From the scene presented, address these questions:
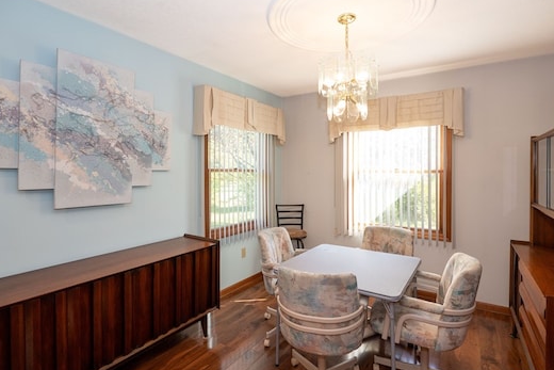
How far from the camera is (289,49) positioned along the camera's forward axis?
9.53 feet

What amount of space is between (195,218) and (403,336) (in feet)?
7.35

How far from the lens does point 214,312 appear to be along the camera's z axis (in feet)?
10.4

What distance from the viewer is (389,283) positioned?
1.93 metres

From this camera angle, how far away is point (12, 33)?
192 cm

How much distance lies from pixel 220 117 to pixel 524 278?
9.90 ft

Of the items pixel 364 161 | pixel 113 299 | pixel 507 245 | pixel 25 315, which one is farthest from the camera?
pixel 364 161

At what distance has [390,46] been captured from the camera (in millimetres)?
2850

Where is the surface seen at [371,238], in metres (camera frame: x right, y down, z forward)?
(0.96, 0.55, 3.09)

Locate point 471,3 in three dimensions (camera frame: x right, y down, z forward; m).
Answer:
(1.31, -1.22, 2.14)

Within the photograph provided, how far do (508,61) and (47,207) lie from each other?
14.1ft

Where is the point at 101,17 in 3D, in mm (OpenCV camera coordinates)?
(-1299, -1234, 2300)

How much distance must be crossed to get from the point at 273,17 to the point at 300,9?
22cm

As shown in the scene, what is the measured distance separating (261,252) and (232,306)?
1.13 m

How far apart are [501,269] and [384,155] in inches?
68.2

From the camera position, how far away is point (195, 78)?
127 inches

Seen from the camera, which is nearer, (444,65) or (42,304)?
(42,304)

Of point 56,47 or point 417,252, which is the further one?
point 417,252

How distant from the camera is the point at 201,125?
3.16 metres

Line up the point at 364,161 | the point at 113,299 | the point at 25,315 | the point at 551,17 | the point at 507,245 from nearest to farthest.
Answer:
the point at 25,315 < the point at 113,299 < the point at 551,17 < the point at 507,245 < the point at 364,161

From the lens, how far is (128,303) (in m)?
2.03

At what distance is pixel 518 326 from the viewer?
2616mm

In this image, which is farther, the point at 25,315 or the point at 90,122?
the point at 90,122
